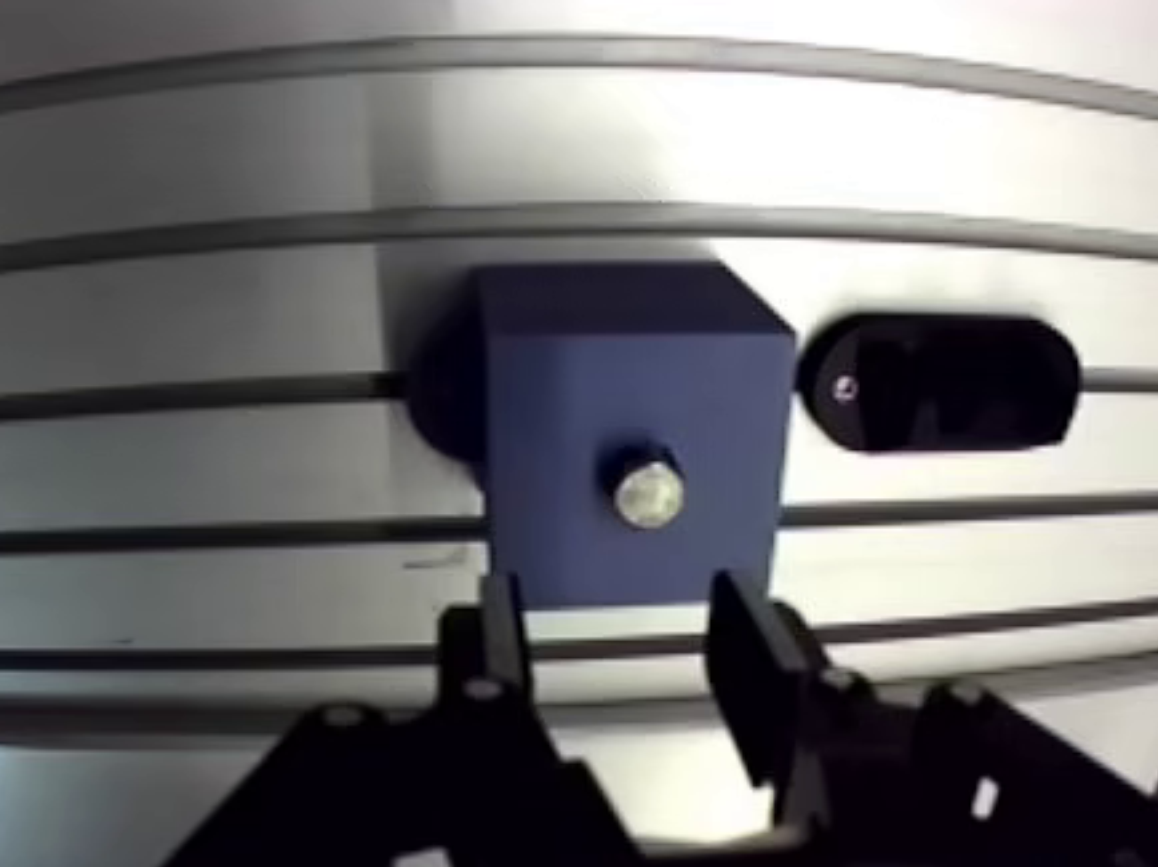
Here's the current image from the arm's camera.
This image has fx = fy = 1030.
As the crow flies, the black oblong holder at 919,380 to the dark blue block at 639,350 is 11 centimeters.
In reality, the dark blue block is 7 centimeters wide.
